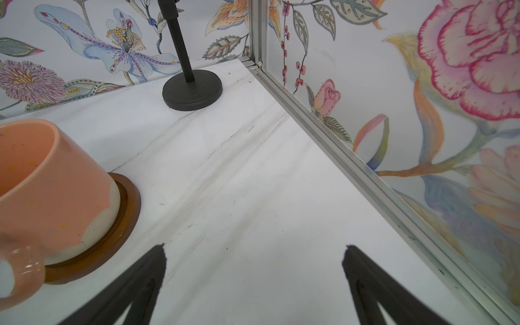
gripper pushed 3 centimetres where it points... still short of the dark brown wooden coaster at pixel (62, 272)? Yep.
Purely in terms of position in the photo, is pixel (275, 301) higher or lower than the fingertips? In the photo, pixel (275, 301) appears lower than the fingertips.
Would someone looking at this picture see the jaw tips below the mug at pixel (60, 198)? Yep.
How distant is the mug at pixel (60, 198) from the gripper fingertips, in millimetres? It's 149 millimetres.
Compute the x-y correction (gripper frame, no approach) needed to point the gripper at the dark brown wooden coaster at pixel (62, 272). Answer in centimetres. Shift 17.6 centimetres to the left and 7.6 centimetres down.
